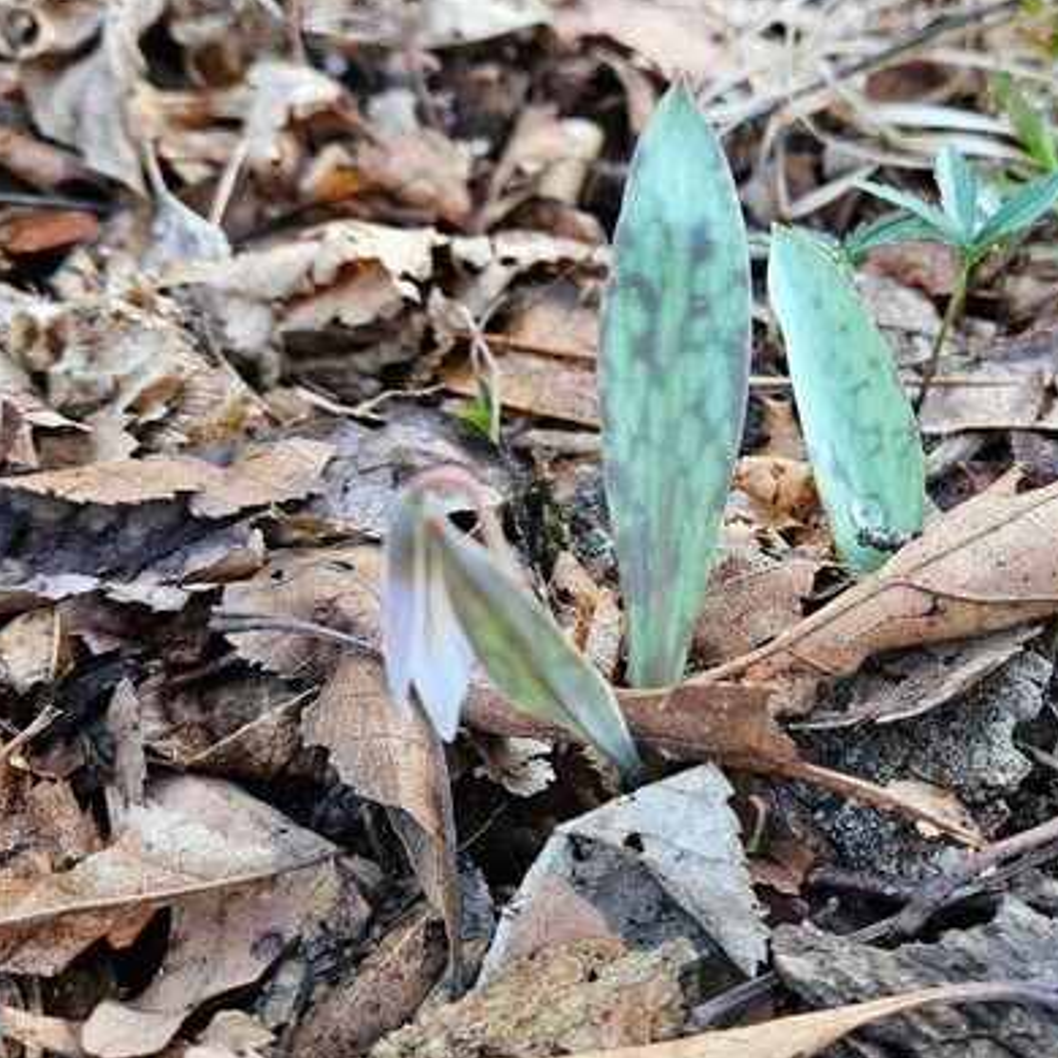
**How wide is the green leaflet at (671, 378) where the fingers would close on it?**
24 millimetres

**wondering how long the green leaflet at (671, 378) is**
95 millimetres

